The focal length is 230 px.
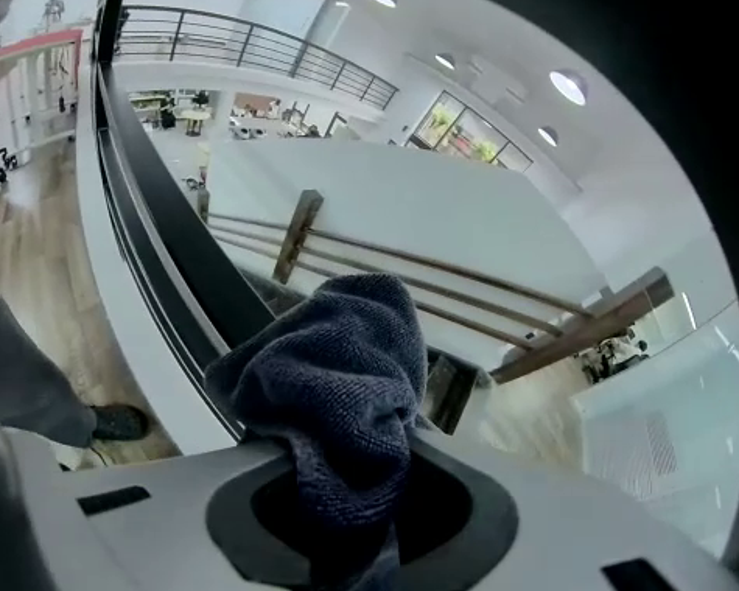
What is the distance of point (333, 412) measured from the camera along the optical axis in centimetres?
7.2

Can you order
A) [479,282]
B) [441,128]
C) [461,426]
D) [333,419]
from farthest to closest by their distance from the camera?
[441,128] → [479,282] → [461,426] → [333,419]

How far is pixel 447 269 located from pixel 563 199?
18.318 feet

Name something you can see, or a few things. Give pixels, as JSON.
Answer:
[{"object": "cloth", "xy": [344, 374]}]

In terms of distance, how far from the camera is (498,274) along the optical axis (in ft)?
4.18

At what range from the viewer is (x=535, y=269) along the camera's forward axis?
3.782ft

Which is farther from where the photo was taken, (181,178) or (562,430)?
(181,178)

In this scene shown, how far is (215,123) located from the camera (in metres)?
3.81

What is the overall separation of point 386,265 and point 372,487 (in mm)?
1626

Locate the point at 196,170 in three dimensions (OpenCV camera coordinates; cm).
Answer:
(-413.2, -309.3, 462.3)

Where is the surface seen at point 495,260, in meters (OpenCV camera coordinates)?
(0.729, -0.212, 1.267)

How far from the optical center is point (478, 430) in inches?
43.93

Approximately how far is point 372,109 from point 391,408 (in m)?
7.60

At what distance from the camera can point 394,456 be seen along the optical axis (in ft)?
0.24

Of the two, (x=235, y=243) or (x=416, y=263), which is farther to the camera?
(x=235, y=243)

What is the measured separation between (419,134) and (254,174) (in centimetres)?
589.7

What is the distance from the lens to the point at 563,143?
366.1 centimetres

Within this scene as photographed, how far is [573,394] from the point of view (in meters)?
2.19
